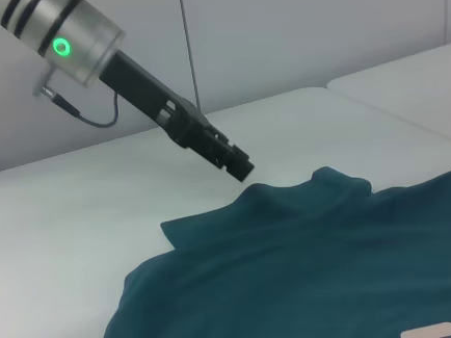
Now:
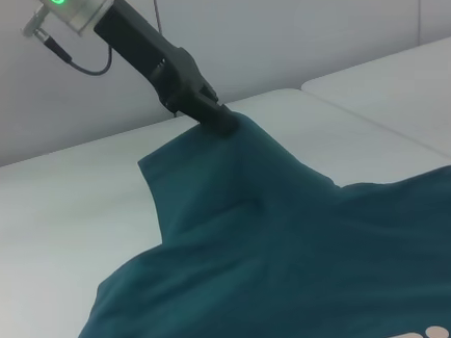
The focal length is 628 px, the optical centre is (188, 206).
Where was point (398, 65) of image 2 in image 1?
[424, 63]
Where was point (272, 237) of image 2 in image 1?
[300, 230]
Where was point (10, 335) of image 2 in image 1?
[40, 324]
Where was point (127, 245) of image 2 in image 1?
[154, 239]
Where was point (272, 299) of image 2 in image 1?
[302, 289]
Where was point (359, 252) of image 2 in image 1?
[389, 244]
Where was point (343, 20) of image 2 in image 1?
[368, 18]
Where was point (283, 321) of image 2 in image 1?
[313, 311]
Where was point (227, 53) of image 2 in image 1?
[251, 52]
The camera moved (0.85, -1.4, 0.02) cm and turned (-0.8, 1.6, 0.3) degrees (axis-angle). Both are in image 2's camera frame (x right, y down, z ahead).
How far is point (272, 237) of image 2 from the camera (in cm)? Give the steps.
In image 1: (300, 230)
Lens distortion: small
Corrected for the turn = (300, 230) rotated by (0.8, -1.6, -0.3) degrees = (282, 221)
Disparity in y = 221 - 237 = -16 px
Pixels from centre = 221 - 206 = 15 px
Depth = (focal length * move down - pixels from centre * move ahead) / disparity = (628 * (-1.4) - 15 * 0.02) / (-16) = (-879.2 - 0.3) / (-16) = -879.5 / (-16) = 55.0 cm
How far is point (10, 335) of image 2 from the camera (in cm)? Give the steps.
In image 1: (40, 324)
Lens distortion: small
Corrected for the turn = (40, 324) rotated by (0.8, -1.6, -0.3) degrees = (22, 317)
Disparity in y = 317 - 335 = -18 px
Pixels from centre = 317 - 206 = 111 px
Depth = (focal length * move down - pixels from centre * move ahead) / disparity = (628 * (-1.4) - 111 * 0.02) / (-18) = (-879.2 - 2.22) / (-18) = -881.42 / (-18) = 49.0 cm
